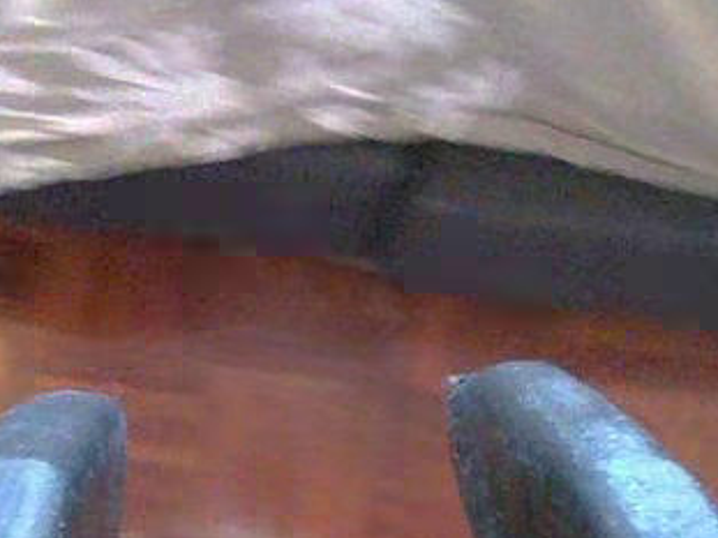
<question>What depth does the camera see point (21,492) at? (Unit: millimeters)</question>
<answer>That's 66 mm.</answer>
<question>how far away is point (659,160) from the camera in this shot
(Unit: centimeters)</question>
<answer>That's 44.5 cm.</answer>
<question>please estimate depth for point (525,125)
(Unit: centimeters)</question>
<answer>Maybe 43.4 cm.</answer>
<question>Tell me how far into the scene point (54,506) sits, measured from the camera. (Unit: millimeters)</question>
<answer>Its depth is about 67 mm.</answer>
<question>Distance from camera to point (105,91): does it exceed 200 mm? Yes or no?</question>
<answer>yes</answer>
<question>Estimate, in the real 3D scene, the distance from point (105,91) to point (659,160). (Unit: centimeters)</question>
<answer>The distance is about 25.1 cm.</answer>
